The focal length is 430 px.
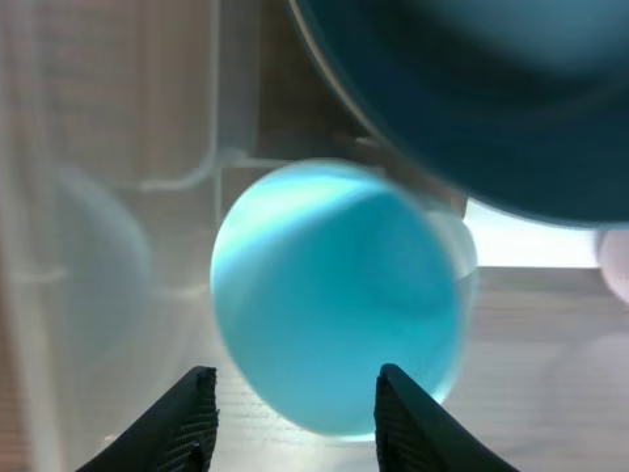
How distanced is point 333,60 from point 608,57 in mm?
123

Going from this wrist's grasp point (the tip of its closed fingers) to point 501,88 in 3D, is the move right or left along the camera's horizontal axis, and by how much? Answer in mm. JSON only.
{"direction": "right", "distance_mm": 78}

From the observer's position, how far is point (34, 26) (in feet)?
0.541

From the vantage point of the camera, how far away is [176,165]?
0.620ft

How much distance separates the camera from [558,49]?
0.160 meters

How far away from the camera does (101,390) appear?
0.223 m

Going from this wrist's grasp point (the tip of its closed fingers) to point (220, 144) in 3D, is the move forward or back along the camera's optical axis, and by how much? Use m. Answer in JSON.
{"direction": "forward", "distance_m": 0.093}

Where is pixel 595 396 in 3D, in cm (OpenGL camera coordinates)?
(16.2, -9.3, -25.4)

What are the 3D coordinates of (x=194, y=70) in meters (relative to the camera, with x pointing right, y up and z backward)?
(-0.051, 0.070, -0.177)

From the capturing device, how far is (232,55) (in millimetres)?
177

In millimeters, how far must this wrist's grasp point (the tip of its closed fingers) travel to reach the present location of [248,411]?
158

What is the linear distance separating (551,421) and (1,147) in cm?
32.4

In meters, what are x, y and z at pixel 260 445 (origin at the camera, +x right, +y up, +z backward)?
(-0.032, -0.121, -0.245)

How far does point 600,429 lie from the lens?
0.263m

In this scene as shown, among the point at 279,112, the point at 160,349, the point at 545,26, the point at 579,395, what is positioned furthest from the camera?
the point at 579,395

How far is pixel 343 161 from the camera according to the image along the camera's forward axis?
19.4cm

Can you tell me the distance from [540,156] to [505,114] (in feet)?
0.102

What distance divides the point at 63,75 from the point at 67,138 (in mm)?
26

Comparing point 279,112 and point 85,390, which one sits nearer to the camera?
point 279,112

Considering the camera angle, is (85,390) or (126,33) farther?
(85,390)

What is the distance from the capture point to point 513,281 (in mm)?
223

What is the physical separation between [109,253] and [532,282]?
0.212 m

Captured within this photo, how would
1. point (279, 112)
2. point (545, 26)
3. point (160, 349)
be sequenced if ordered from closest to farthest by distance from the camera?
point (545, 26) → point (279, 112) → point (160, 349)

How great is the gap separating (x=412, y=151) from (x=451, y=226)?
12.0cm

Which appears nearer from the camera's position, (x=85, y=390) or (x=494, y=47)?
(x=494, y=47)

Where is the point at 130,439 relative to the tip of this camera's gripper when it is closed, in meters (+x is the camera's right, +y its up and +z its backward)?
(-0.020, 0.003, 0.033)

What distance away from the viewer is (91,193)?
18.9cm
